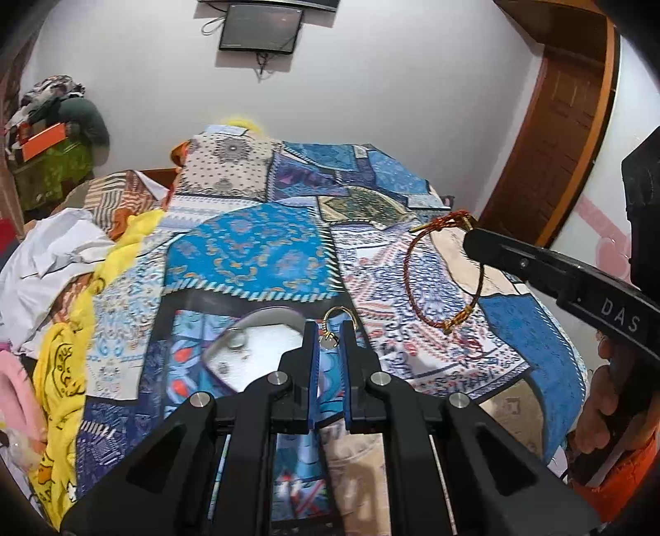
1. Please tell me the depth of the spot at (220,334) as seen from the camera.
19.3 cm
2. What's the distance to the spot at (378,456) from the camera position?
13.6 cm
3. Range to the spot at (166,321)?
21.2 cm
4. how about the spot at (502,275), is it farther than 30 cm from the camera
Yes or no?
Yes
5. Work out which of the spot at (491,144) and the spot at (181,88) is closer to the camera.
The spot at (181,88)
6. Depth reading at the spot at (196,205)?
49.0 cm
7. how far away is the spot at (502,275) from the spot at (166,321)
52.1 cm
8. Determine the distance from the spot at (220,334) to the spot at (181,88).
146.6 cm
